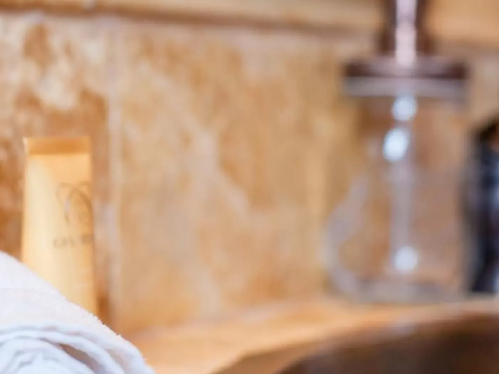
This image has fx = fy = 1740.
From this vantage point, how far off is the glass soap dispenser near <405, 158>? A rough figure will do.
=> Maybe 100 cm.
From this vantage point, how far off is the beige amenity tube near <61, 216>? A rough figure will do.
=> Maybe 73 cm.
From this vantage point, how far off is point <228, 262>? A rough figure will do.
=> Maybe 93 cm.
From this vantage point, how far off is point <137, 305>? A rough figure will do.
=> Maybe 86 cm.
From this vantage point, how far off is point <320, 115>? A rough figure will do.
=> Maybe 100 cm.
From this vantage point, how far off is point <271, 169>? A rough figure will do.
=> Maybe 96 cm.
